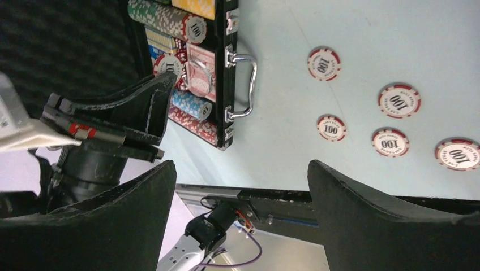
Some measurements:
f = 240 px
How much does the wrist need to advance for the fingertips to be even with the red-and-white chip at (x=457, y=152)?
Close to 2.7 inches.
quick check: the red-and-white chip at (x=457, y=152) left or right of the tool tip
Right.
